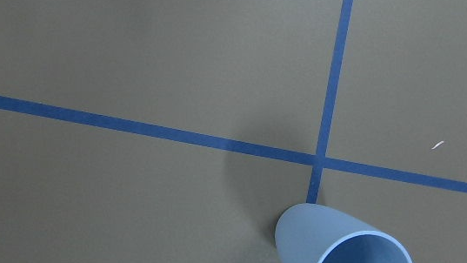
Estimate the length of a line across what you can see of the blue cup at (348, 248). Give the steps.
True size ≈ 9.7 cm
Edges: (277, 248), (404, 248)
Size in the image = 404 - 277 = 127 px
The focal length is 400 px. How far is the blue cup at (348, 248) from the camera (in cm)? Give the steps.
Distance = focal length * true size / size in the image = 400 * 9.7 / 127 = 30.6 cm
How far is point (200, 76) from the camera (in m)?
0.348
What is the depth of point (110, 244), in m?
0.335
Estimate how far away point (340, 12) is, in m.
0.372
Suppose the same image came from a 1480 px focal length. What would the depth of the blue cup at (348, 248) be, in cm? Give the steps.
Distance = focal length * true size / size in the image = 1480 * 9.7 / 127 = 113.0 cm
